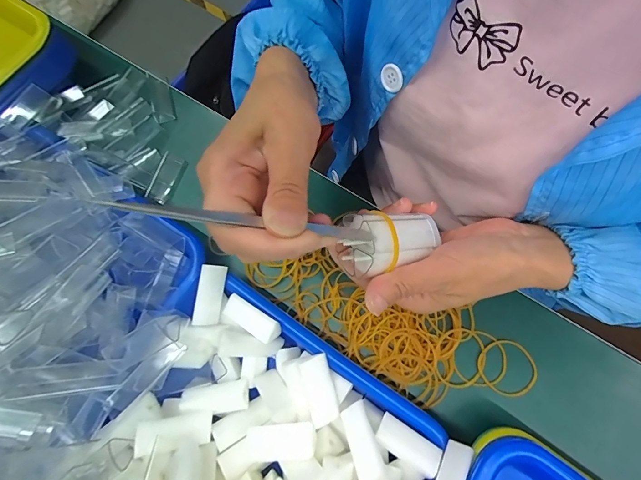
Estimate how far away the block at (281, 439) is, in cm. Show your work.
Edges: (246, 439), (315, 435)
True size across the view: about 4.6 cm
Apparent size = sqrt((315 - 246)^2 + (439 - 435)^2) = 69 px
Focal length: about 350 px
Distance from the camera = focal length * true size / apparent size = 350 * 4.6 / 69 = 23.3 cm
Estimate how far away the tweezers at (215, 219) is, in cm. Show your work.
Edges: (93, 200), (372, 237)
True size across the view: about 14.1 cm
Apparent size = sqrt((372 - 93)^2 + (237 - 200)^2) = 281 px
Distance from the camera = focal length * true size / apparent size = 350 * 14.1 / 281 = 17.6 cm
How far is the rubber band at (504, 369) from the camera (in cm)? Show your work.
Edges: (509, 339), (509, 397)
True size across the view: about 4.7 cm
Apparent size = 397 - 339 = 58 px
Distance from the camera = focal length * true size / apparent size = 350 * 4.7 / 58 = 28.4 cm
